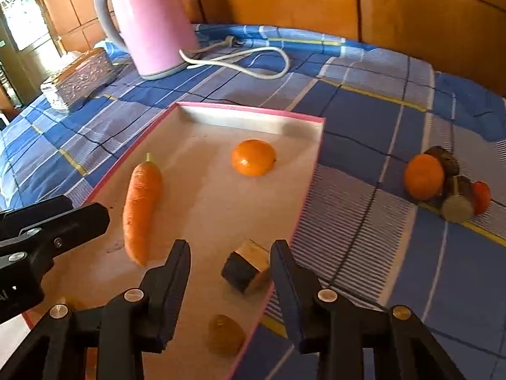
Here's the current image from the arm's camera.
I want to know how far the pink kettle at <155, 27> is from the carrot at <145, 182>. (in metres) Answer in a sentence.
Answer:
As the crow flies, the pink kettle at <155, 27> to the carrot at <145, 182> is 0.343 m.
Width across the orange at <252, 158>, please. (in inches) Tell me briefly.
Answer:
The breadth of the orange at <252, 158> is about 1.6 in.
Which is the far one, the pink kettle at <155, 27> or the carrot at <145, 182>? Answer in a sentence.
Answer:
Between the pink kettle at <155, 27> and the carrot at <145, 182>, the more distant from the lens is the pink kettle.
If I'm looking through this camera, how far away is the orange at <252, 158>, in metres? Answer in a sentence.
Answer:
Seen from the camera, the orange at <252, 158> lies at a depth of 0.224 m.
